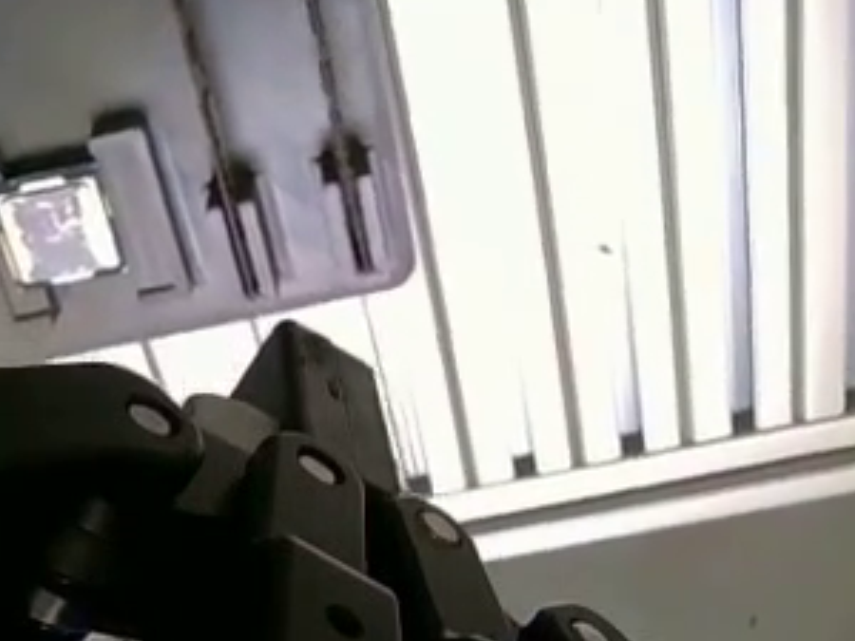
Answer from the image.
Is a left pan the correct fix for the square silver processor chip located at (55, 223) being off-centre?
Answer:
yes
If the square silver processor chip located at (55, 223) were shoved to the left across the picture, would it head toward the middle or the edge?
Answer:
the edge
